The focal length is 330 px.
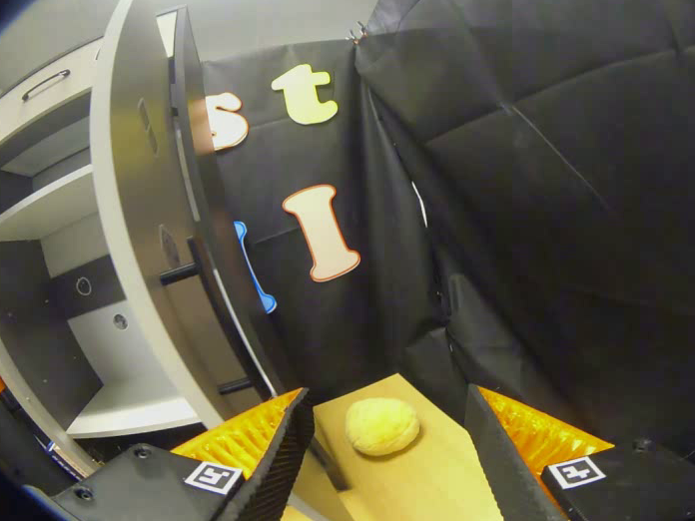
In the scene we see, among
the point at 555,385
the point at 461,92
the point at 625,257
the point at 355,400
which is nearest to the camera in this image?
the point at 625,257

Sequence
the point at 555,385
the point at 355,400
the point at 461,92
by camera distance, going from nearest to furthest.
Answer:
the point at 461,92
the point at 555,385
the point at 355,400

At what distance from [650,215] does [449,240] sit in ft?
2.11

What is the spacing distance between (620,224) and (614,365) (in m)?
0.34

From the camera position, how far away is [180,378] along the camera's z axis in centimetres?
16.1

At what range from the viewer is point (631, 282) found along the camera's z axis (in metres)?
0.33

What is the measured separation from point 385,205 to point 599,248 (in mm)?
711

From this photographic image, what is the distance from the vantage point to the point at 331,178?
996mm

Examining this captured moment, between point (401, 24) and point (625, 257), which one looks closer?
point (625, 257)

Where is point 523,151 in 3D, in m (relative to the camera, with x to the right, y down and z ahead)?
(0.285, -0.207, 0.444)

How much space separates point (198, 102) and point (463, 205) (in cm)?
63.5

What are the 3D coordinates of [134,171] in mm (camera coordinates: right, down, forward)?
(-147, -67, 176)

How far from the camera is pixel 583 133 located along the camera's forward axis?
31.1 centimetres

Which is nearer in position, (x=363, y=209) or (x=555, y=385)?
(x=555, y=385)

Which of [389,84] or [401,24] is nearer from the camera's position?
[401,24]

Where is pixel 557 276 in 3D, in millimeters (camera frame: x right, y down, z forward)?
(386, 35, 503)

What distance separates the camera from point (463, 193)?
2.276 feet

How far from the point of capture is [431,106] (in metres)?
0.66

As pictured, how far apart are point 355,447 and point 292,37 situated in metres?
1.52

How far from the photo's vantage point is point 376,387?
93.5 centimetres

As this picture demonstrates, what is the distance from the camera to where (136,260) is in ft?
0.49

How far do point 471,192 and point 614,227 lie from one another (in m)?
0.36

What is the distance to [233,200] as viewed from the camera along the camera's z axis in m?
0.90
